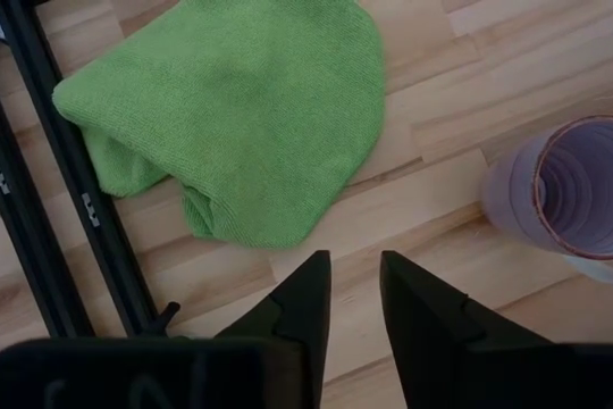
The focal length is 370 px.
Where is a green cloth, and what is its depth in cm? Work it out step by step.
Position in the image: (229, 102)
Opposite edges: (75, 123), (381, 123)
Size in the image = 381 - 75 = 306 px
Real size ≈ 23.6 cm
Depth = focal length * real size / size in the image = 370 * 23.6 / 306 = 28.5 cm
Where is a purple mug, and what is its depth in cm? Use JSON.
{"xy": [578, 188], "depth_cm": 27.8}
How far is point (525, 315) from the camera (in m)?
0.319
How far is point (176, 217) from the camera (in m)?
0.309
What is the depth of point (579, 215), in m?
0.275
